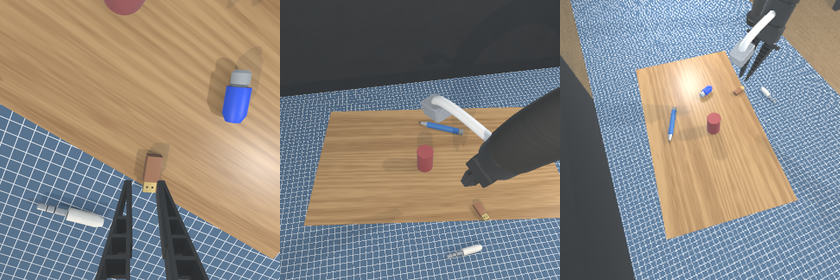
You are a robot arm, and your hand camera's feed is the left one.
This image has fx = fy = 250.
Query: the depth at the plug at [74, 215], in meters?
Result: 0.232 meters.
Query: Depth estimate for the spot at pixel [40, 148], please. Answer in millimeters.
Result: 220 millimeters.
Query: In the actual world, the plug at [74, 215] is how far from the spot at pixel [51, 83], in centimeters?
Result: 12.4 centimeters.
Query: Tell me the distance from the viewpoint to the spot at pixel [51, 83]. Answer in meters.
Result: 0.205 meters.
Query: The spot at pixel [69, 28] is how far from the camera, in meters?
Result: 0.195 meters.
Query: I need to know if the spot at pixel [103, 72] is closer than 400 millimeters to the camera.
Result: Yep.
